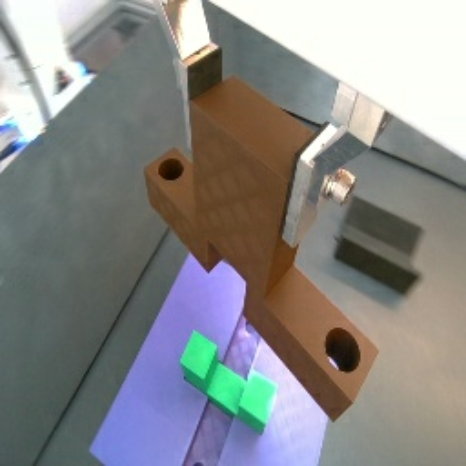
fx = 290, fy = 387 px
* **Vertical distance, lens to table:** 41.1 cm.
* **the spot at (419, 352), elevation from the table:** 0.0 cm.
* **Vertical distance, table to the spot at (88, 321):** 3.5 cm.
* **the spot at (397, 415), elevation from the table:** 0.0 cm.
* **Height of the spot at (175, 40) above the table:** 34.3 cm.
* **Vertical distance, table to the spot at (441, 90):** 37.6 cm.
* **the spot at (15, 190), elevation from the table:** 15.8 cm.
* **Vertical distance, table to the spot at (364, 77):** 37.2 cm.
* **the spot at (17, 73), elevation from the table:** 14.9 cm.
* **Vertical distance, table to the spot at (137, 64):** 15.3 cm.
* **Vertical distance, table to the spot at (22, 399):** 4.8 cm.
